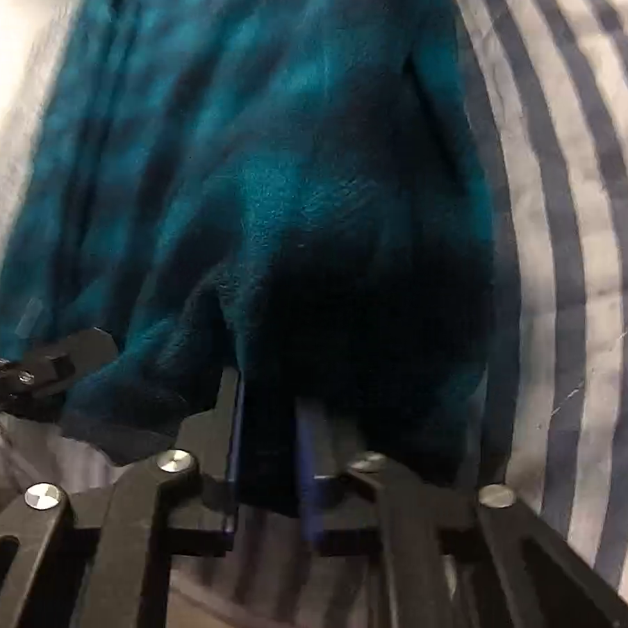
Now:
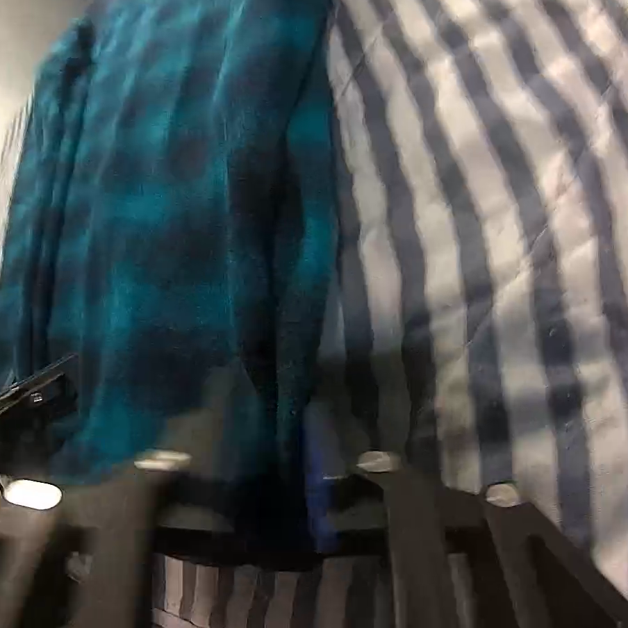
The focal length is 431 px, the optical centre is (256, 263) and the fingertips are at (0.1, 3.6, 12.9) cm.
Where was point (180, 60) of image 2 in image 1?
out of view
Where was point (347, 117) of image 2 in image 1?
[492, 70]
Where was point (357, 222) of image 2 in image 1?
[505, 184]
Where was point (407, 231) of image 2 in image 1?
[561, 205]
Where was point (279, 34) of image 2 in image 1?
out of view
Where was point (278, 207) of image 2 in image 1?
[399, 145]
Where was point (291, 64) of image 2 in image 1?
out of view
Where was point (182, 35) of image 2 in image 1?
out of view
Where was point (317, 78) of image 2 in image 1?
[441, 17]
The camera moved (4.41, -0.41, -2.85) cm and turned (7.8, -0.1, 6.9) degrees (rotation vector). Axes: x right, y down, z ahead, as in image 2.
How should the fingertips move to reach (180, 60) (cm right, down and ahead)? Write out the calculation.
Same point in image 1: out of view, so can't triangulate
Depth by eye: about 25.5 cm
Right of the camera: about -4.9 cm
Down from the camera: about -13.2 cm
From the fingertips = (right, down, depth) - fingertips = (-4.9, -13.2, 25.5) - (0.1, 3.6, 12.9) = (-5.0, -16.8, 12.6) cm
Would the fingertips close on that exact spot? no
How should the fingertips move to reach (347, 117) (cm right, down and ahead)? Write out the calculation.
Same point in image 1: (492, 70)
Lens distortion: too large to triangulate
Depth by eye: about 16.6 cm
Right of the camera: about 3.7 cm
Down from the camera: about -5.9 cm
From the fingertips = (right, down, depth) - fingertips = (3.7, -5.9, 16.6) - (0.1, 3.6, 12.9) = (3.6, -9.5, 3.7) cm
Would the fingertips close on that exact spot? no
